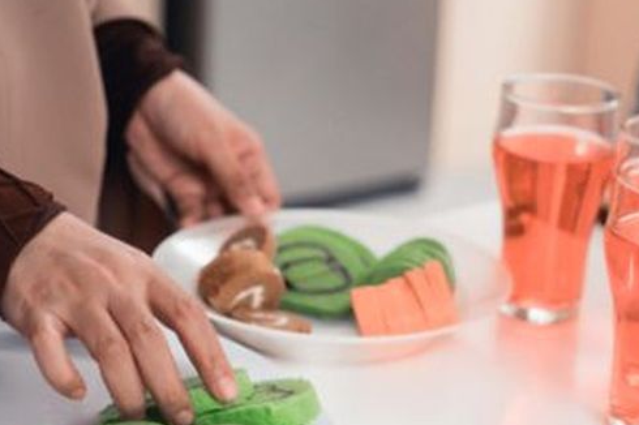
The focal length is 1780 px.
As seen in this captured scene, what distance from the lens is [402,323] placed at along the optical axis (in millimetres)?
1085

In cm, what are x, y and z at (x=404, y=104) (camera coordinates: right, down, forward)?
(18, -22, 371)

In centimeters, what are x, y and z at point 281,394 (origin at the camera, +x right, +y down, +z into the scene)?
(-2, 9, 92)

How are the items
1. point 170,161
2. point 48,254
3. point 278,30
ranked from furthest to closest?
point 278,30 → point 170,161 → point 48,254

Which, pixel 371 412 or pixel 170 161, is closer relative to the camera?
pixel 371 412

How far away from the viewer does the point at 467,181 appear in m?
3.96

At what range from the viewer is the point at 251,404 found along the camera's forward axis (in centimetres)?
90

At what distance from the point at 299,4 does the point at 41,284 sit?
2.57 m

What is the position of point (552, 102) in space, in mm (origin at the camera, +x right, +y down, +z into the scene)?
(152, -72, 1158)

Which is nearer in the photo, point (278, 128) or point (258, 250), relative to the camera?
point (258, 250)

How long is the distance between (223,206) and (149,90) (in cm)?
10

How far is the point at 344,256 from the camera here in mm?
1160

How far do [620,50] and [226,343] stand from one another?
3.04 m

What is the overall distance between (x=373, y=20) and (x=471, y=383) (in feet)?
8.44

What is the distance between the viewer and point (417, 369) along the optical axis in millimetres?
1079

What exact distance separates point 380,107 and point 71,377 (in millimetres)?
2810

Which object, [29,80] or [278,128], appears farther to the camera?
[278,128]

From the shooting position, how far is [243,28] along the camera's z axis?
338 cm

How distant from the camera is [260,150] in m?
1.31

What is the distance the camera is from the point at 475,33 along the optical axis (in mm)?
3897

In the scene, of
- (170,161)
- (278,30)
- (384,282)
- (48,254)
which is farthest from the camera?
(278,30)

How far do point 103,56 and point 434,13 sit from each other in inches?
93.7

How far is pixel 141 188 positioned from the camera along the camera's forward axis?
1377 millimetres
